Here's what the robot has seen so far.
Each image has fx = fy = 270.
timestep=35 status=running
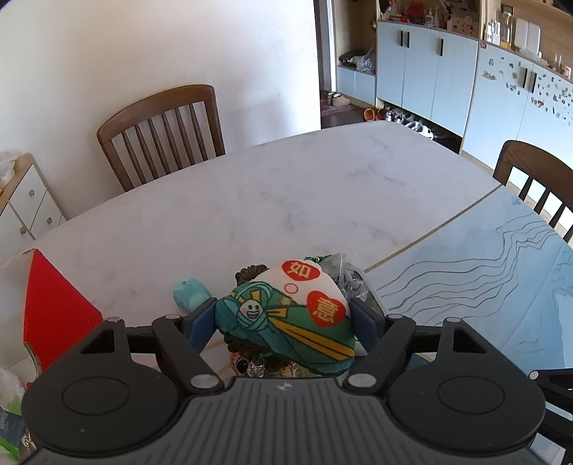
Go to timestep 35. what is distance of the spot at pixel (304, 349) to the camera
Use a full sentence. Measured from the camera, the spot at pixel (304, 349) is 12.4 cm away.
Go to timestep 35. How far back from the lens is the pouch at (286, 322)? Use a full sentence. The pouch at (286, 322) lies at roughly 12.6 cm from the camera.
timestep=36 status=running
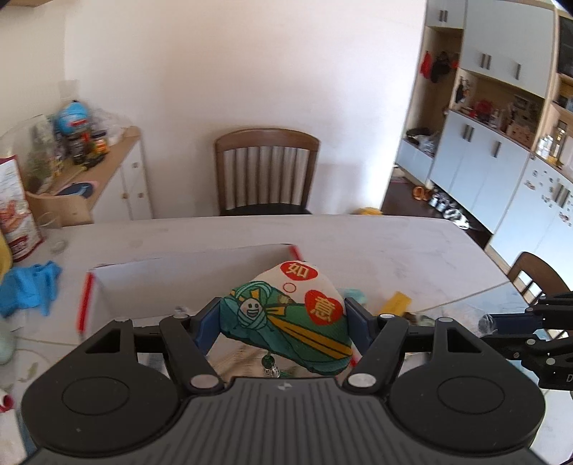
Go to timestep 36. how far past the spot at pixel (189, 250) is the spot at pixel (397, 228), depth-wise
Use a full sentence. The depth gap between the spot at pixel (189, 250) and the farther spot at pixel (397, 228) is 13.5 cm.
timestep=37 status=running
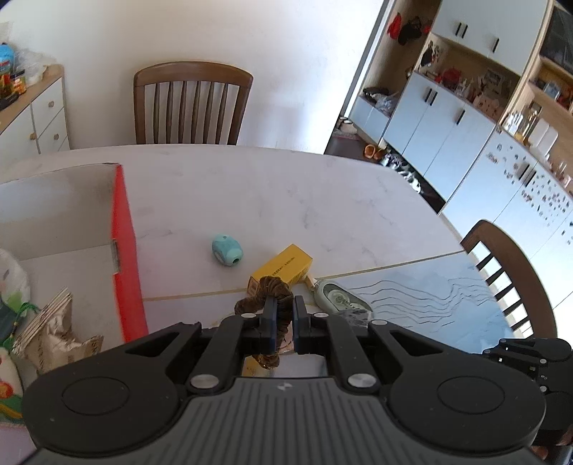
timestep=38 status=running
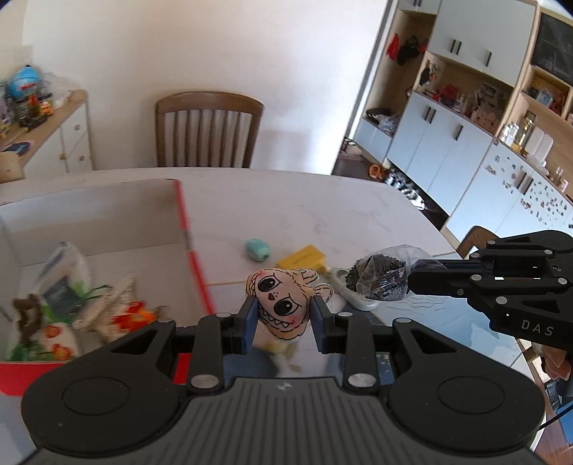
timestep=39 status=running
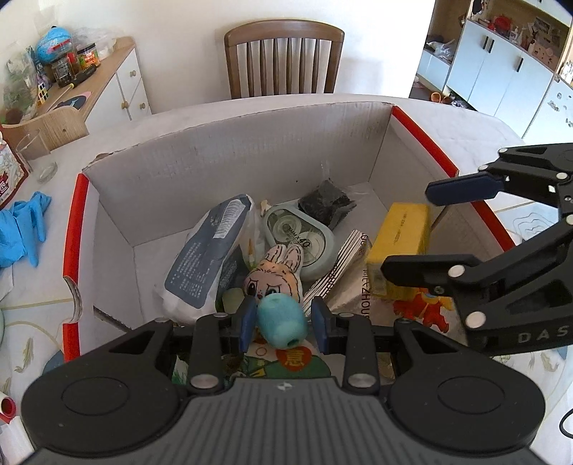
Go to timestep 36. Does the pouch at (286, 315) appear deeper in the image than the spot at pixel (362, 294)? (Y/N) N
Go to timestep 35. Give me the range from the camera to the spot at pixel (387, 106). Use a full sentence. The spot at pixel (387, 106) is at a depth of 221.7 cm.
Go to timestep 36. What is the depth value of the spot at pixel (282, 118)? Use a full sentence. The picture puts the spot at pixel (282, 118) at a depth of 109.6 cm.
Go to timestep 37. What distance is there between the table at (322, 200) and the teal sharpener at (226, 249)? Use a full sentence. The 3D distance between the table at (322, 200) and the teal sharpener at (226, 249) comes to 20.3 cm.
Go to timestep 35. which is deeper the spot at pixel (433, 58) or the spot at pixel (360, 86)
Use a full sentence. Depth comparison of the spot at pixel (433, 58) and the spot at pixel (360, 86): the farther is the spot at pixel (360, 86).
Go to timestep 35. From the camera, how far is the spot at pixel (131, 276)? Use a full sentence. Seen from the camera, the spot at pixel (131, 276) lies at a depth of 26.4 cm.
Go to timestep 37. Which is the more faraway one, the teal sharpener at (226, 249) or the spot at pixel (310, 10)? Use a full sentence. Comparing the spot at pixel (310, 10) and the teal sharpener at (226, 249), the more distant object is the spot at pixel (310, 10).
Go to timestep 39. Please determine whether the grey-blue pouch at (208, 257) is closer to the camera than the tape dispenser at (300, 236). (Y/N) Y
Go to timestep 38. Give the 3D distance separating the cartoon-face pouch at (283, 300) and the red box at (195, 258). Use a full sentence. A straight line from the cartoon-face pouch at (283, 300) to the red box at (195, 258) would be 10.9 cm long.
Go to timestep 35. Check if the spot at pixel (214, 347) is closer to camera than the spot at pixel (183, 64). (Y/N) Y
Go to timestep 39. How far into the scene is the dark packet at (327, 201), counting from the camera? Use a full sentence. Seen from the camera, the dark packet at (327, 201) lies at a depth of 23.8 cm.
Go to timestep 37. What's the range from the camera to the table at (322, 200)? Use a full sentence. Seen from the camera, the table at (322, 200) lies at a depth of 42.9 cm.
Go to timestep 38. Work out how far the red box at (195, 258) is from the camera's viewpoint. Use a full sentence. The z-distance from the camera to the red box at (195, 258) is 22.7 cm.
